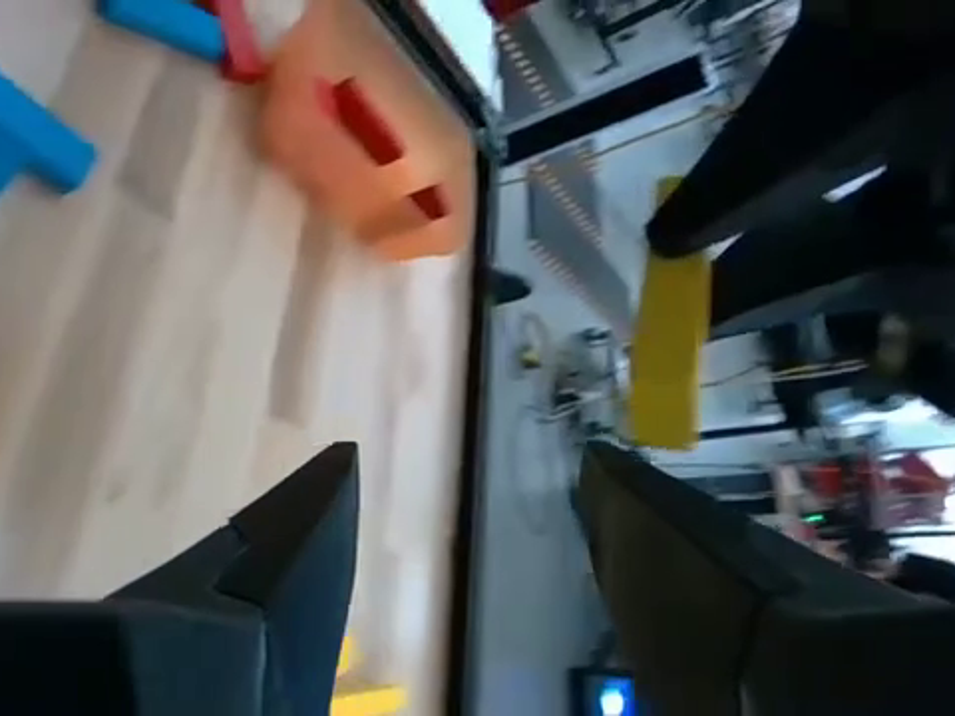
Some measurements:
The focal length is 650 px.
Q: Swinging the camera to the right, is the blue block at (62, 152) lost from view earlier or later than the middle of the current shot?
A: earlier
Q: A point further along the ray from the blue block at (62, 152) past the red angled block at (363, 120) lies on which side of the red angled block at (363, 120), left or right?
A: right
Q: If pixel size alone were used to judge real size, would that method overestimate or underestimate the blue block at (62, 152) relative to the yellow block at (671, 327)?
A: underestimate
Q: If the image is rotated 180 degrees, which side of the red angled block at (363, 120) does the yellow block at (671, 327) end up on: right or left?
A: left
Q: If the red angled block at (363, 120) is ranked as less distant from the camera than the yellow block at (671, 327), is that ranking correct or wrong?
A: wrong
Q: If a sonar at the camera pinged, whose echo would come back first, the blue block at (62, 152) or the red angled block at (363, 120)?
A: the blue block
